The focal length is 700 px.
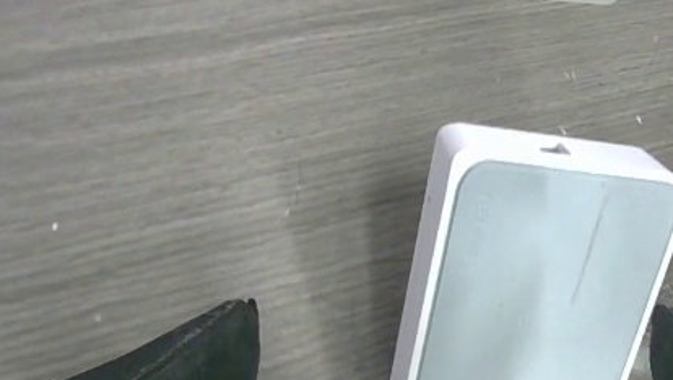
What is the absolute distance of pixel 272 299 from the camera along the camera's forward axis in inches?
9.10

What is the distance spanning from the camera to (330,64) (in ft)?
0.816

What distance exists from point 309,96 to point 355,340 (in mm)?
83

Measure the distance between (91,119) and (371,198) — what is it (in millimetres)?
90

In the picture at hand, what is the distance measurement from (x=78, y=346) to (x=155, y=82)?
0.278 ft

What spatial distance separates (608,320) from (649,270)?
1.9 centimetres

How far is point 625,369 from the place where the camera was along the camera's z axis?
19.6cm

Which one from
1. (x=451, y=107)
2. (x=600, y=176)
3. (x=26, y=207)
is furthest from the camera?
(x=451, y=107)

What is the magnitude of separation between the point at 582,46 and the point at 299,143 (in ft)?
0.385

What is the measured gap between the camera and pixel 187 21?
0.244m

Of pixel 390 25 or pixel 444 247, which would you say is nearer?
pixel 444 247

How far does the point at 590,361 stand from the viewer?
7.66 inches

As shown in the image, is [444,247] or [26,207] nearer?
[444,247]

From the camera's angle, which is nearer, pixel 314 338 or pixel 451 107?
pixel 314 338

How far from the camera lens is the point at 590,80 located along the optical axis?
0.264 meters

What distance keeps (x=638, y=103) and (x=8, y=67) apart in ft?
0.716

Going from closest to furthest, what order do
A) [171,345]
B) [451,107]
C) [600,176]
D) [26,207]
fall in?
[171,345], [600,176], [26,207], [451,107]

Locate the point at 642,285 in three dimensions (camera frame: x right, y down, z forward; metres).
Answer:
(0.086, 0.027, 0.186)

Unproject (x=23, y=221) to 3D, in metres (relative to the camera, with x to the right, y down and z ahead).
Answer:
(-0.090, 0.010, 0.225)

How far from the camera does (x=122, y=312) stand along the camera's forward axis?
224 millimetres

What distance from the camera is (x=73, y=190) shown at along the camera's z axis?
22.9 cm

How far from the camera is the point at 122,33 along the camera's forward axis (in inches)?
9.44

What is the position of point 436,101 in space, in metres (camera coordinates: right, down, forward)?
(0.036, -0.032, 0.252)
